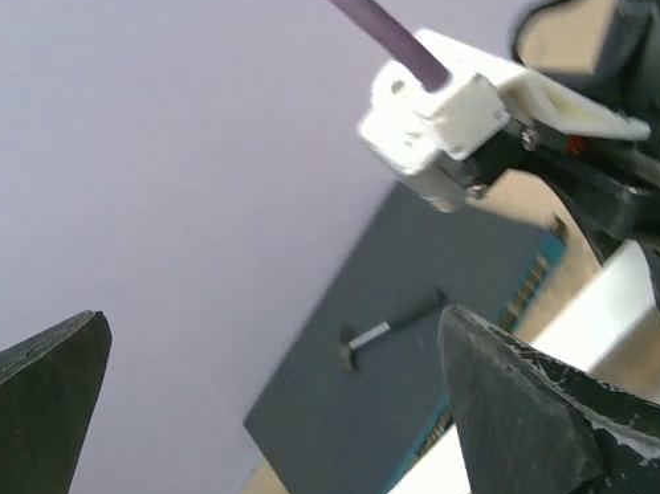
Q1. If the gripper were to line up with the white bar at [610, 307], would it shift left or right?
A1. Right.

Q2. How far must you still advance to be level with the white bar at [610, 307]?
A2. About 2.3in.

